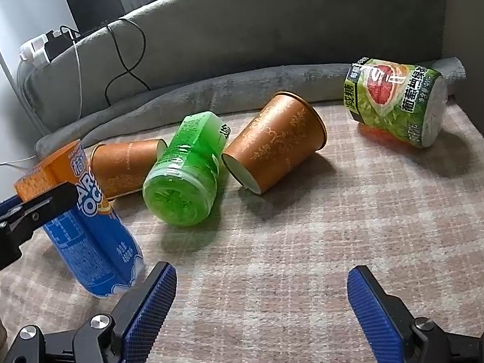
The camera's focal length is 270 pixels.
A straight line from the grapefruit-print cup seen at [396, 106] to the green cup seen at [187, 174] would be 20 cm long.
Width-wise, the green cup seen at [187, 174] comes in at 6 cm.
